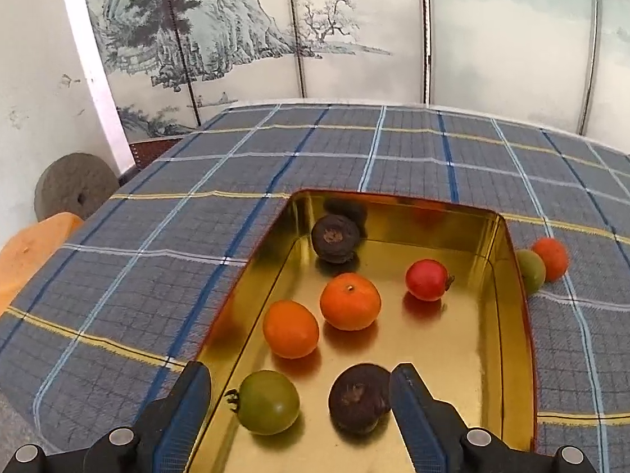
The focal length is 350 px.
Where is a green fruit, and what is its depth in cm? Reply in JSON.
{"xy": [267, 400], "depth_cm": 17.2}
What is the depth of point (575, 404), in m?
0.164
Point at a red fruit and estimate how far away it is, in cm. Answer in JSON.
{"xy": [429, 278], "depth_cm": 23.1}
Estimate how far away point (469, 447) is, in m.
0.068
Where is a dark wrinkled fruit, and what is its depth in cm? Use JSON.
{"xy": [360, 395], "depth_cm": 17.2}
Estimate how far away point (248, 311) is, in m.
0.231
